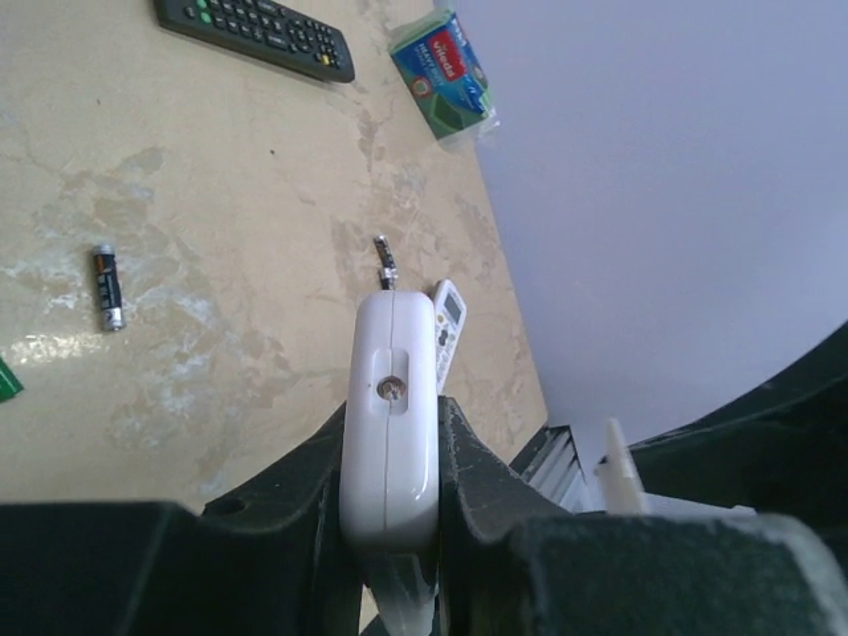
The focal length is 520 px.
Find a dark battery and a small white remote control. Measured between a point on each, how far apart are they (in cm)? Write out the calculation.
Dark battery: at (104, 252), depth ≈ 25.6 cm
Small white remote control: at (448, 304), depth ≈ 52.9 cm
Gap across the image ≈ 18.1 cm
Depth gap = 52.9 − 25.6 = 27.3 cm
Straight-line distance = √(gap across the image² + depth gap²) = √(18.1² + 27.3²) = 32.8 cm
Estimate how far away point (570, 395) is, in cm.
79.5
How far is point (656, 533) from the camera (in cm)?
3.3
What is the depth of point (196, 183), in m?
0.322
